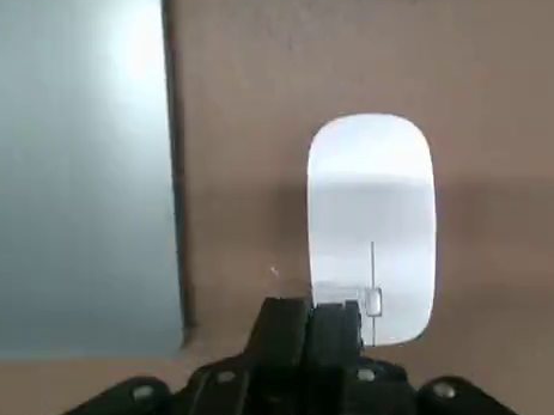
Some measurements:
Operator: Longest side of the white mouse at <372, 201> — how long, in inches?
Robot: Around 4.3 in, longest side.
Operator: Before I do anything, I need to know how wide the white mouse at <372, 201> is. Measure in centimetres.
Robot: 5.9 cm or so.
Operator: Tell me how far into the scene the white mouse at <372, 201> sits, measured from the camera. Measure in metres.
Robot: Close to 0.213 m.
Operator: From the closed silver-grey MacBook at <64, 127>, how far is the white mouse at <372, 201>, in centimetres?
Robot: My estimate is 14.9 cm.
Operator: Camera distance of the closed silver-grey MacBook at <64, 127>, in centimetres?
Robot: The closed silver-grey MacBook at <64, 127> sits about 21.6 cm away.
